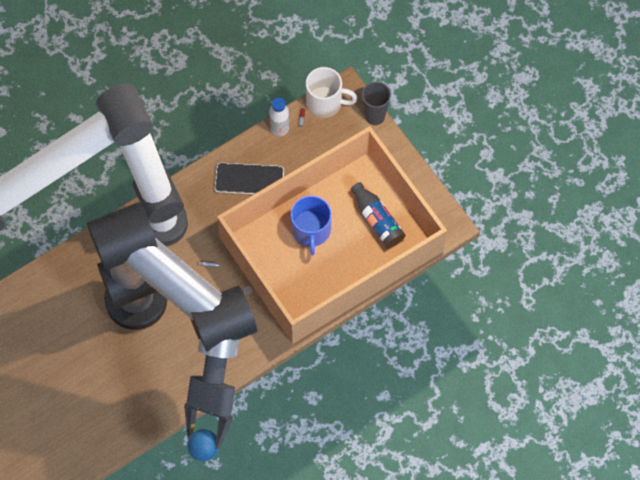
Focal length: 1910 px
Along the camera's viewing axis, the mug seen at column 325, row 93 is 4.40 m out.
In the real scene, the mug seen at column 325, row 93 and the spot at pixel column 443, row 270 are separated by 0.85 m, point to point.
The distance between the lens and the ball seen at column 202, row 445 is 3.88 m.
The camera sees the phone seen at column 245, row 178 at a depth of 4.31 m.
The spot at pixel column 280, row 103 and the bottle seen at column 279, row 117 are 0.04 m apart.
The camera sees the spot at pixel column 193, row 24 at a depth of 5.35 m.
The distance from the spot at pixel column 305, row 168 to the spot at pixel column 193, row 24 is 1.27 m.
